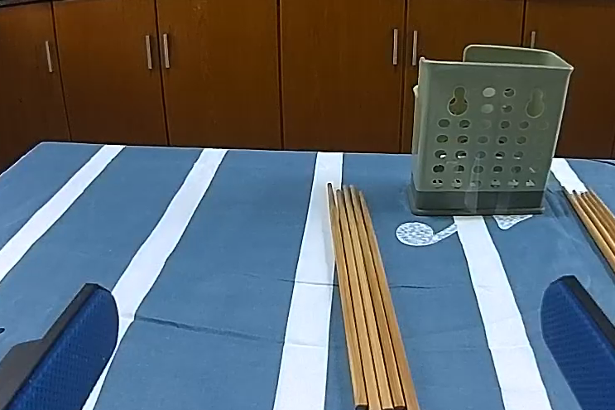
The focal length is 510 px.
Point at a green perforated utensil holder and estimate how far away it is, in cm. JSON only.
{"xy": [490, 107], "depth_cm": 41.5}
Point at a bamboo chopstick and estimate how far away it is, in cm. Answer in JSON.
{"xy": [582, 208], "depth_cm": 45.2}
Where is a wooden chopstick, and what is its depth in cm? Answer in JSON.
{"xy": [380, 272], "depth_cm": 37.3}
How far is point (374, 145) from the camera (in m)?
1.649
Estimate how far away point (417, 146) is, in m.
0.445
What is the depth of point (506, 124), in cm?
42.2
